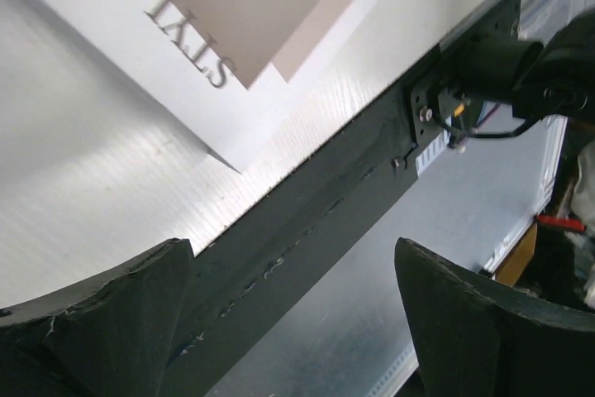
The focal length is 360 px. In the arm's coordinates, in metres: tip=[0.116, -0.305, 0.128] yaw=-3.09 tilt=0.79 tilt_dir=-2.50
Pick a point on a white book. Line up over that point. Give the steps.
White book: pixel (226, 58)
Spot straight below the gripper: (180, 171)
Gap right in the picture ≈ 0.020 m
Gap up in the picture ≈ 0.068 m
Picture right, in the arm's axes = (cos(yaw), sin(yaw)) = (cos(-3.09), sin(-3.09)) = (-0.999, -0.052)
Picture up, in the arm's axes = (-sin(yaw), cos(yaw)) = (0.052, -0.999)
Move = gap right × picture right + gap up × picture up = 0.020 × (-0.999, -0.052) + 0.068 × (0.052, -0.999) = (-0.016, -0.069) m
Goal = tip + move = (0.116, -0.305) + (-0.016, -0.069) = (0.100, -0.374) m
Distance to move = √((-0.016)² + (-0.069)²) = 0.071 m
Lined up already (within 0.02 m)? 0.071 ≥ 0.02, so no
